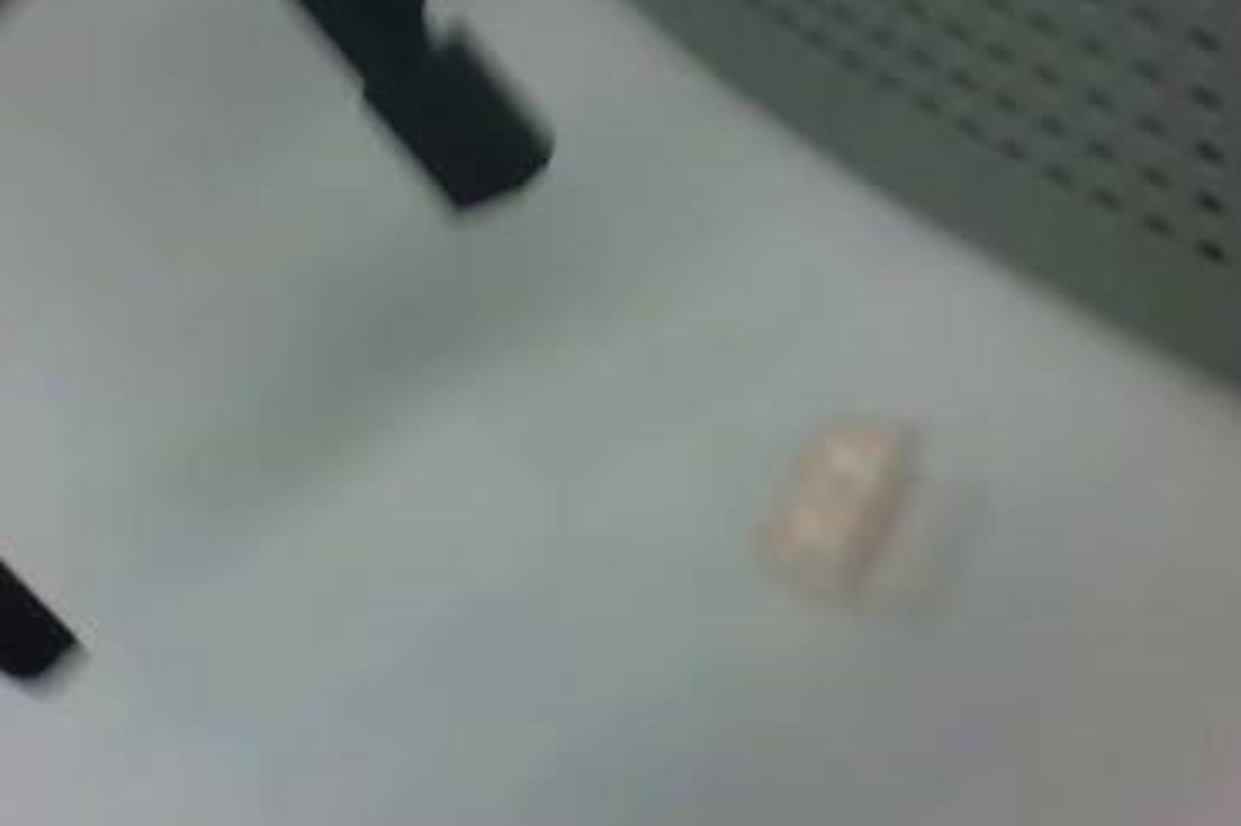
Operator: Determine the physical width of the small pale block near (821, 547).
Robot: about 2 centimetres
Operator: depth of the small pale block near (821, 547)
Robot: about 34 centimetres
